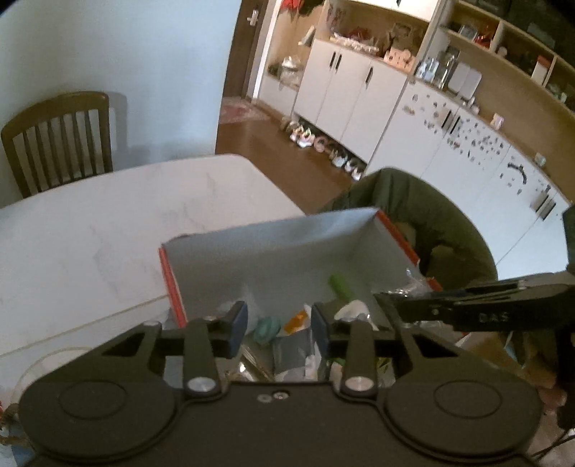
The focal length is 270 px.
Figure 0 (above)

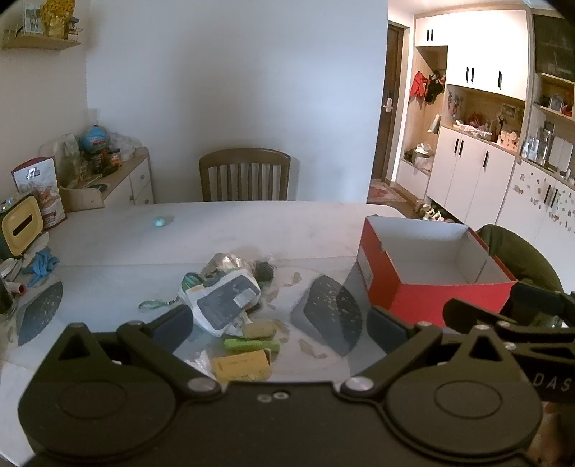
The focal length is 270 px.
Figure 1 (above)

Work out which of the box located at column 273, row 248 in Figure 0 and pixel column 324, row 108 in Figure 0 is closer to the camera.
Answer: The nearer to the camera, of the box located at column 273, row 248 in Figure 0 and pixel column 324, row 108 in Figure 0, is the box located at column 273, row 248 in Figure 0.
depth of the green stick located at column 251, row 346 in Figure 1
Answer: The camera is separated from the green stick located at column 251, row 346 in Figure 1 by 360 millimetres.
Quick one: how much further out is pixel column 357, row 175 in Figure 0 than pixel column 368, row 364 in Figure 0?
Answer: Relative to the camera, pixel column 357, row 175 in Figure 0 is deeper than pixel column 368, row 364 in Figure 0 by 1980 millimetres.
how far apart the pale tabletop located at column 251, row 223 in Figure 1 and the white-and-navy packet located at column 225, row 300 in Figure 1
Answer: The estimated distance from the white-and-navy packet located at column 225, row 300 in Figure 1 to the pale tabletop located at column 251, row 223 in Figure 1 is 327 millimetres.
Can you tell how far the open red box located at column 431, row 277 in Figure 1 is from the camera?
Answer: The z-distance from the camera to the open red box located at column 431, row 277 in Figure 1 is 523 millimetres.
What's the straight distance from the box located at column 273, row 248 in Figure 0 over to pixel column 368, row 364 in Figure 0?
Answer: The Euclidean distance from the box located at column 273, row 248 in Figure 0 to pixel column 368, row 364 in Figure 0 measures 235 millimetres.
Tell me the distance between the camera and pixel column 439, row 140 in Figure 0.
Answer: The distance between the camera and pixel column 439, row 140 in Figure 0 comes out to 1406 millimetres.
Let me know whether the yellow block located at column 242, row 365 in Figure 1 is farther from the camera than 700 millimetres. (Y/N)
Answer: N
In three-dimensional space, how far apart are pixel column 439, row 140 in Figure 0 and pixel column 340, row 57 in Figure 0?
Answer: The estimated distance from pixel column 340, row 57 in Figure 0 to pixel column 439, row 140 in Figure 0 is 1043 millimetres.
